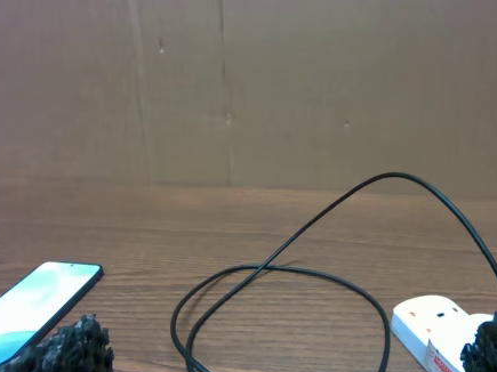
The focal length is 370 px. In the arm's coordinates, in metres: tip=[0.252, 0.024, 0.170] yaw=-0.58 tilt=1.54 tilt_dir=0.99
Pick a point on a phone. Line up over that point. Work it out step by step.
Phone: pixel (22, 315)
Spot straight below the gripper: below the image
Gap right in the image ≈ -0.257 m
Gap up in the image ≈ 0.190 m
Image right, in the arm's axes = (cos(yaw), sin(yaw)) = (cos(-0.58), sin(-0.58)) = (0.836, -0.548)
Image up, in the arm's axes = (-sin(yaw), cos(yaw)) = (0.548, 0.836)
Move = gap right * image right + gap up * image up = -0.257 * (0.836, -0.548) + 0.190 * (0.548, 0.836) = (-0.111, 0.300) m
New position = tip + move = (0.252, 0.024) + (-0.111, 0.300) = (0.141, 0.324) m
Distance to move = sqrt((-0.111)^2 + 0.300^2) = 0.320 m
Lined up already (within 0.02 m)? 0.320 >= 0.02, so no
